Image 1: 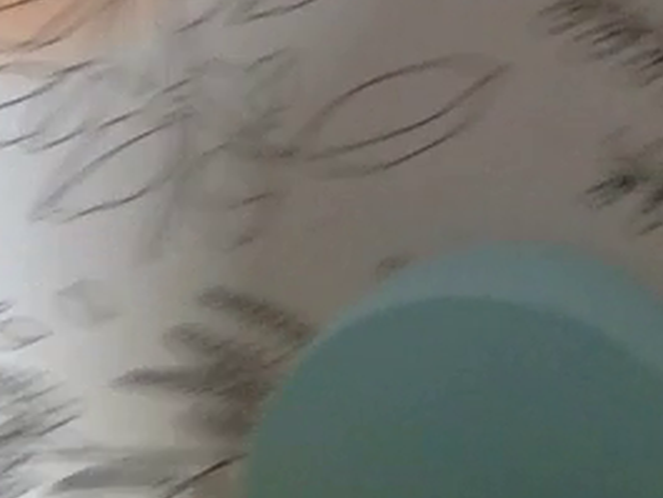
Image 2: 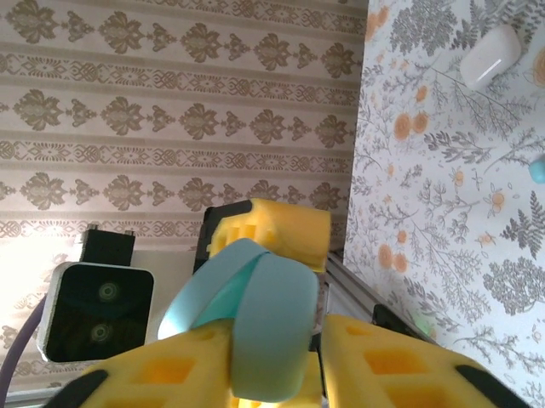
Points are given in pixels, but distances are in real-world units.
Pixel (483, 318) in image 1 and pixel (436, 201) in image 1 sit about 1 inch from each other.
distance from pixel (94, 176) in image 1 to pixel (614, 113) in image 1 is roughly 2 inches
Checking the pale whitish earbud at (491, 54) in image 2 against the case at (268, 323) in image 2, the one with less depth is the case.
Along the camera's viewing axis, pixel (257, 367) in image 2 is 3 inches out.
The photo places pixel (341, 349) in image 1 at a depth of 3 inches.
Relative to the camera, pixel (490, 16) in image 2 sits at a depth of 14 inches.
